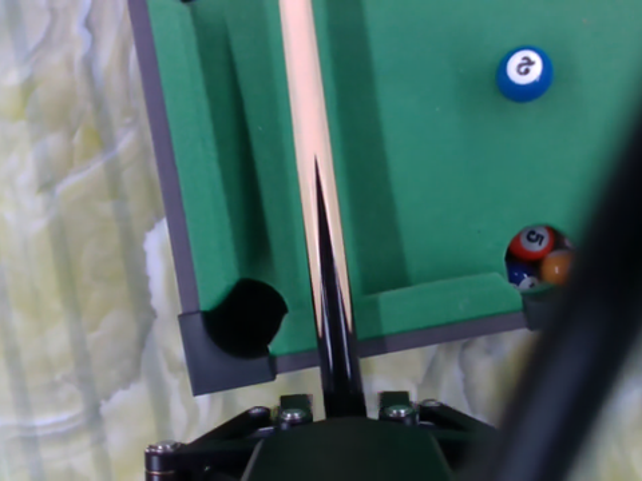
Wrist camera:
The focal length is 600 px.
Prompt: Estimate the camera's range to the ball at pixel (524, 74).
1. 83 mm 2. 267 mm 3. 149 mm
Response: 2.

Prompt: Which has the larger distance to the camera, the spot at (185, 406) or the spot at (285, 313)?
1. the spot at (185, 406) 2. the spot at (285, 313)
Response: 1.

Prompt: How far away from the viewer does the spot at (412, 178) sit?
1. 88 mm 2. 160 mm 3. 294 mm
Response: 3.

